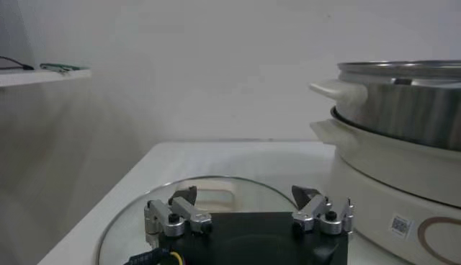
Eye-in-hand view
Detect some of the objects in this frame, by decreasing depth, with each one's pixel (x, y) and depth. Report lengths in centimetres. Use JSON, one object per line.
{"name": "white wall shelf", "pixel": [13, 78], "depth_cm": 38.2}
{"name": "glass lid", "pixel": [124, 237], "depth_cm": 32.0}
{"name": "white electric cooker", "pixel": [395, 130], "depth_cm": 24.4}
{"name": "stainless steel steamer pot", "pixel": [418, 102], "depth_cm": 22.1}
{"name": "glass lid", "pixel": [426, 69], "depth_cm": 21.2}

